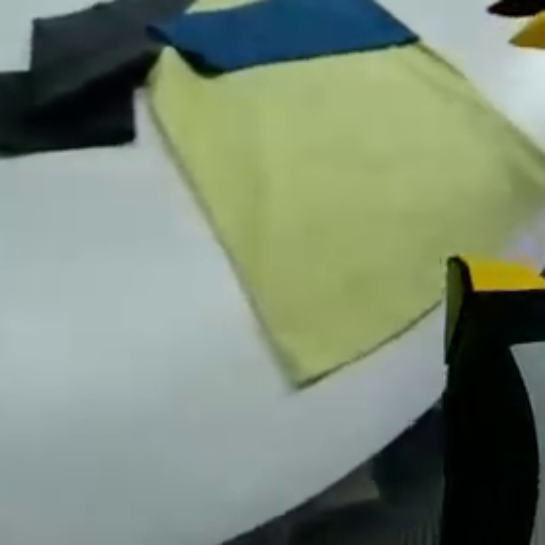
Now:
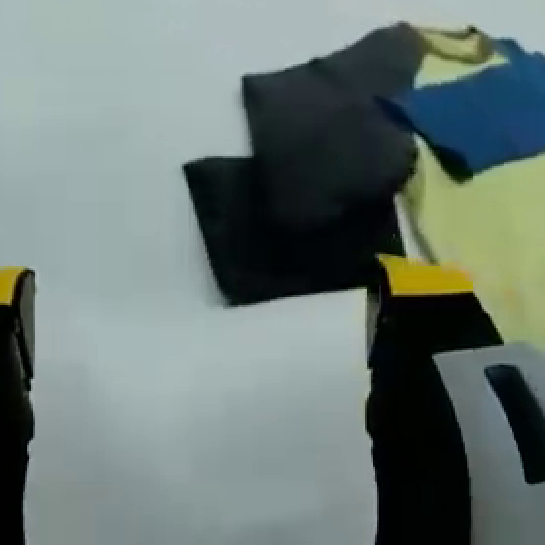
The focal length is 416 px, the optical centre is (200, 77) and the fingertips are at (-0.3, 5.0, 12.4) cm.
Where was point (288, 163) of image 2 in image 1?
[51, 71]
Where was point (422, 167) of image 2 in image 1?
[162, 66]
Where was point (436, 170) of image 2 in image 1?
[181, 70]
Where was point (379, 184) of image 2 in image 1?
[121, 80]
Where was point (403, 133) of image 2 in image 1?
[155, 46]
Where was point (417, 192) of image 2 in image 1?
[155, 85]
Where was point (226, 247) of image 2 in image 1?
out of view
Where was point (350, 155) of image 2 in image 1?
[103, 62]
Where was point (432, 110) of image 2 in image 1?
[191, 28]
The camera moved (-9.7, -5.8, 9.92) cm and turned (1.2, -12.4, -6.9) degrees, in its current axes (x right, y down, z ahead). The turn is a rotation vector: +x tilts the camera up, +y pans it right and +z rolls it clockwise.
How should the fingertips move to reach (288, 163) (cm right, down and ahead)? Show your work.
In image 1: (51, 71)
Lens distortion: too large to triangulate
Depth by eye: about 23.4 cm
Right of the camera: about 5.1 cm
Down from the camera: about 5.0 cm
Offset = (right, down, depth) - fingertips = (5.1, 5.0, 23.4) - (-0.3, 5.0, 12.4) = (5.4, 0.0, 11.0) cm
Would the fingertips close on that exact spot? no
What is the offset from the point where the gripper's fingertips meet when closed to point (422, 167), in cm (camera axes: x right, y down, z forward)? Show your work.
In image 1: (162, 66)
Lens distortion: too large to triangulate
Depth by eye: about 24.1 cm
Right of the camera: about 14.6 cm
Down from the camera: about 5.9 cm
Offset = (right, down, depth) - fingertips = (14.6, 5.9, 24.1) - (-0.3, 5.0, 12.4) = (14.9, 0.9, 11.7) cm
Would the fingertips close on that exact spot? no
